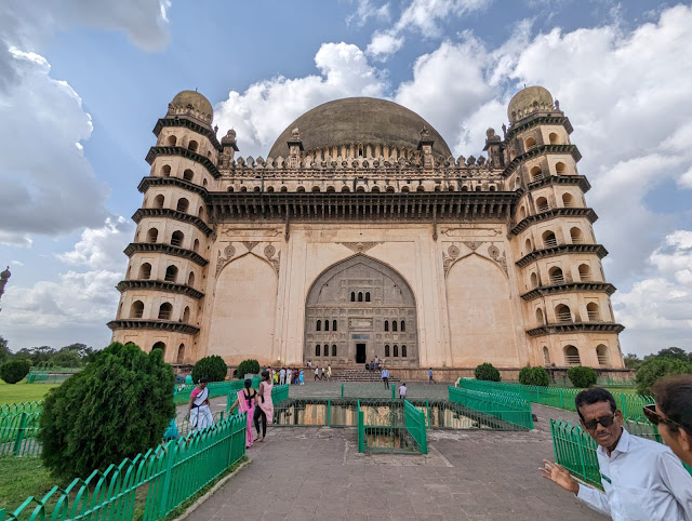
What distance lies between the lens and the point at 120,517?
9.32ft

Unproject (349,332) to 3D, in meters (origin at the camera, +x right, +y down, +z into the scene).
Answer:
(0.22, 4.27, 21.50)

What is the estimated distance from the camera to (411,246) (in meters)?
22.6

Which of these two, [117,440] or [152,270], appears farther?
[152,270]

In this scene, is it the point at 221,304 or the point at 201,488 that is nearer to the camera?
the point at 201,488

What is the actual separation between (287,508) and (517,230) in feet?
71.1

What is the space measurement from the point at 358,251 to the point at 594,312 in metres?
13.1

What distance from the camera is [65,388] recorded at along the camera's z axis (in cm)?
429

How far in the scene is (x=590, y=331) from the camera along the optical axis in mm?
17875

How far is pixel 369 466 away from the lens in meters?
5.32

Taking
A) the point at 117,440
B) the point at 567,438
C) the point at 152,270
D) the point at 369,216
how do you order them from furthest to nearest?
the point at 369,216 > the point at 152,270 > the point at 567,438 > the point at 117,440

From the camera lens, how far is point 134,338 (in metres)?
18.0

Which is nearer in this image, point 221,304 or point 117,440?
point 117,440

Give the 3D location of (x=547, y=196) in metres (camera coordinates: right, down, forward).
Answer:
(11.56, -3.69, 20.73)

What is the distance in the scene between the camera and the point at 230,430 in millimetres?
5020

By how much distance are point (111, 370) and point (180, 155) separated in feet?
66.1

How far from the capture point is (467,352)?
66.8 ft

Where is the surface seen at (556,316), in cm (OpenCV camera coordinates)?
(1094, 290, 1881)

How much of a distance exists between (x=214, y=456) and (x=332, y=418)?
19.7 feet

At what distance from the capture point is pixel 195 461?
4020 millimetres

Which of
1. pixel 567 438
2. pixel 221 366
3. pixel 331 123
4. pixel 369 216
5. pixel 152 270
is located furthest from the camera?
pixel 331 123

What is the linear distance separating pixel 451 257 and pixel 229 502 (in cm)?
2009

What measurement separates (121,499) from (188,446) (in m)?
1.06
